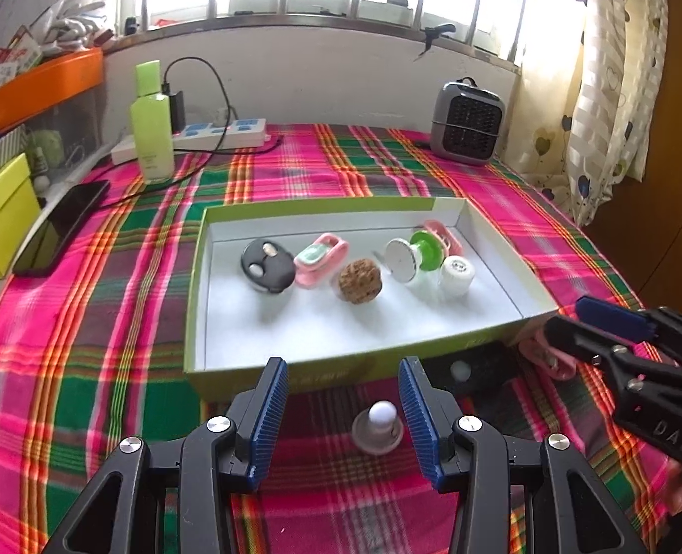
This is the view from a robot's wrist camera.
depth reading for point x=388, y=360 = 15.4 cm
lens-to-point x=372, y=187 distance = 34.3 cm
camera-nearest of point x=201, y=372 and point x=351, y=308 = Point x=201, y=372
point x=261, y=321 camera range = 19.3 cm
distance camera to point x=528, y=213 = 36.5 cm
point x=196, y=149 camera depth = 35.9 cm
